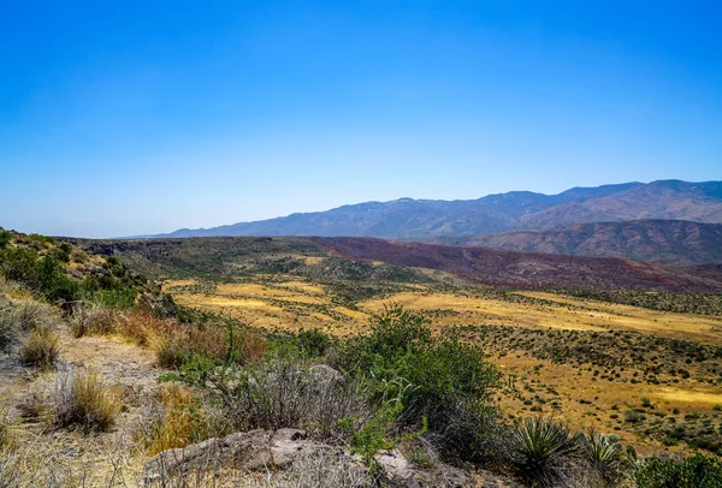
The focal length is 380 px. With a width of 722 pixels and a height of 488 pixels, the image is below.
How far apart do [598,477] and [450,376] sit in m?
2.76

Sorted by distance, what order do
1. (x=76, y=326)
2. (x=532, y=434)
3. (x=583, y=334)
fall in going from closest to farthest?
(x=532, y=434)
(x=76, y=326)
(x=583, y=334)

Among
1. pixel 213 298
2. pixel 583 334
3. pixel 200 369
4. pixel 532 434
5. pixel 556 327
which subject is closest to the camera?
pixel 200 369

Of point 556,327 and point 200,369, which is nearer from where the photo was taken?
point 200,369

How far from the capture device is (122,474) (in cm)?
288

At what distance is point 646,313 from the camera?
49250 millimetres

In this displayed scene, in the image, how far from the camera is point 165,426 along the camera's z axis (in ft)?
13.3

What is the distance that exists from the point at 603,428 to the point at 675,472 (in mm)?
13647

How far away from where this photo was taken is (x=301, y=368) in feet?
18.3

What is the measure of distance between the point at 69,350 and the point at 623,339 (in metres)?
34.3

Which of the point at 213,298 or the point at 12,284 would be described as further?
the point at 213,298

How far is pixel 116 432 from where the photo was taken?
417cm

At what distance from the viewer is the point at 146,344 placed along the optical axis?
830 cm

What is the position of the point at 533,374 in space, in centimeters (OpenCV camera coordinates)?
(1132, 856, 2477)

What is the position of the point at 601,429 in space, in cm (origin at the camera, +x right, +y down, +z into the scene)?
(1008, 781, 1587)

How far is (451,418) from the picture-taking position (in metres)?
6.50

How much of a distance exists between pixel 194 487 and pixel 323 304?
164ft

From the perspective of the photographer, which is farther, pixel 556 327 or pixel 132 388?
pixel 556 327

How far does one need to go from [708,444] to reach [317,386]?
16.4 m

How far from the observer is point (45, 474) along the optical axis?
8.53 ft

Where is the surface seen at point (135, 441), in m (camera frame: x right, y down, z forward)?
(-2.31, 2.02, 3.87)

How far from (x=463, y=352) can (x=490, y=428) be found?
134 inches

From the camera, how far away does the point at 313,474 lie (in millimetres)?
2801
